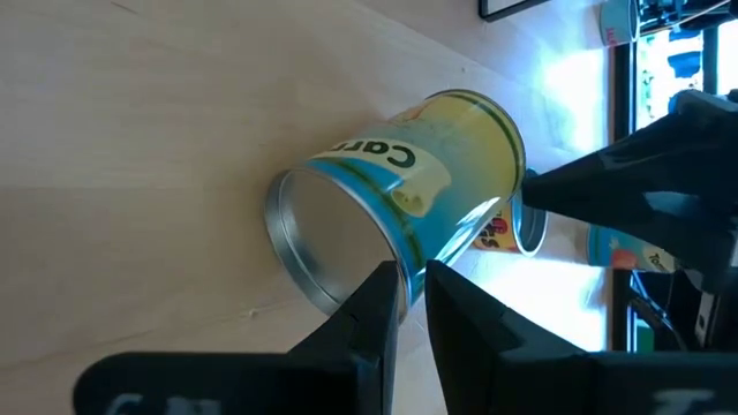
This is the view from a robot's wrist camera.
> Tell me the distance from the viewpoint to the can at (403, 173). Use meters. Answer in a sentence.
The can at (403, 173) lies at roughly 0.124 m from the camera.
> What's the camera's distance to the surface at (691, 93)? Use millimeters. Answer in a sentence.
From the viewpoint of this photo, the surface at (691, 93) is 150 mm away.
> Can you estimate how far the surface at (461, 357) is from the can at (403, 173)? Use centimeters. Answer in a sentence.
The 3D distance between the can at (403, 173) and the surface at (461, 357) comes to 6.6 cm.
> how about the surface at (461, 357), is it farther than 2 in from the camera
Yes
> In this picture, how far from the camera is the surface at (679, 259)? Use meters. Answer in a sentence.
The distance between the lens and the surface at (679, 259) is 0.153 m.
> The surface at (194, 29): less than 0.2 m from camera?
Yes
